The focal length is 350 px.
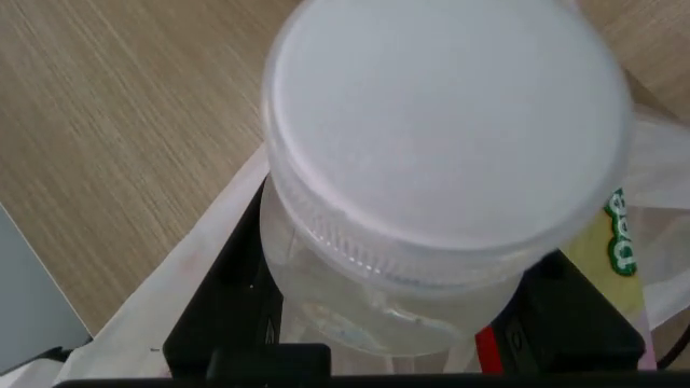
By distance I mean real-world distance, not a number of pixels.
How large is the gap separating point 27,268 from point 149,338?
10.6cm

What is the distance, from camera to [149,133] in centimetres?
24.8

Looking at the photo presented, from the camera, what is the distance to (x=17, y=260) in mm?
220

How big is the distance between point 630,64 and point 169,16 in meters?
0.349

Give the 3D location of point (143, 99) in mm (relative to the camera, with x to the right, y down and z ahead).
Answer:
(-146, -67, 253)

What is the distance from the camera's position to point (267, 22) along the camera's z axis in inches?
10.91

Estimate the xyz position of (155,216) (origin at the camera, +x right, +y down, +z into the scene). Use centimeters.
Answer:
(-12.7, 1.6, 23.5)

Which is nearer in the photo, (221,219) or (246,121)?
(221,219)

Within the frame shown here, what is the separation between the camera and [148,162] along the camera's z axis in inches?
9.56

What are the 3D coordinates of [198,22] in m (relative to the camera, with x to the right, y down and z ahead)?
(-0.113, -0.132, 0.271)

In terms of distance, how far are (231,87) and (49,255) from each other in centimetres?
16.3

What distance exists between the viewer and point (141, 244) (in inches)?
9.06

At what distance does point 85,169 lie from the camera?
23.8 cm

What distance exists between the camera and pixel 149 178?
0.789ft

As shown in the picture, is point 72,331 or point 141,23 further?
point 141,23

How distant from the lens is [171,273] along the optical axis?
0.195 metres

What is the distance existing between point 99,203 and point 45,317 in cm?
7.5

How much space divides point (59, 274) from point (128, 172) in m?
0.076

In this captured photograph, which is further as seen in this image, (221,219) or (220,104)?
(220,104)

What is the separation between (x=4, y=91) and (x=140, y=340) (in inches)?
8.17

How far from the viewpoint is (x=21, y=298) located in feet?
0.706
